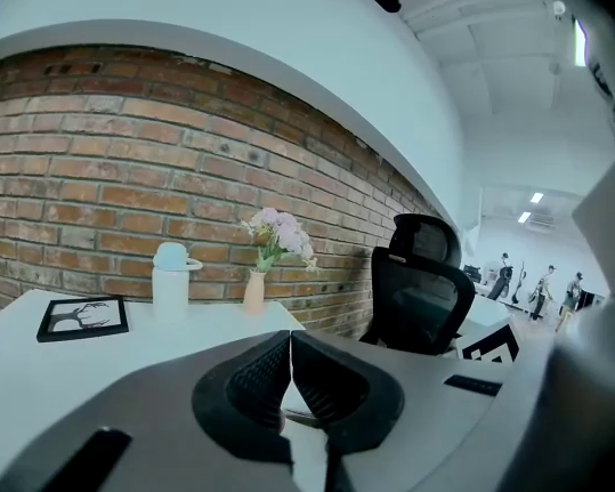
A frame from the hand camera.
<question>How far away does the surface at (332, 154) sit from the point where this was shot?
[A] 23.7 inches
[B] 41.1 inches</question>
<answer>A</answer>
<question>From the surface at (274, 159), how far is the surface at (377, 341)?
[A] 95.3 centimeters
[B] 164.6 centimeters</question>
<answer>A</answer>
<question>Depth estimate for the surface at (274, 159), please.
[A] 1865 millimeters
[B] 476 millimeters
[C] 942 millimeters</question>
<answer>B</answer>
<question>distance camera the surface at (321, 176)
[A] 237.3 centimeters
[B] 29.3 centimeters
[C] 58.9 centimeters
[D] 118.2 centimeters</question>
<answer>C</answer>
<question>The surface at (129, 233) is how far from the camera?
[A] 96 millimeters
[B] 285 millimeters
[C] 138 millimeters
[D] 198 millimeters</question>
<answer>B</answer>
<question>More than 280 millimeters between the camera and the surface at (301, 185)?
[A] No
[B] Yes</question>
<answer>B</answer>
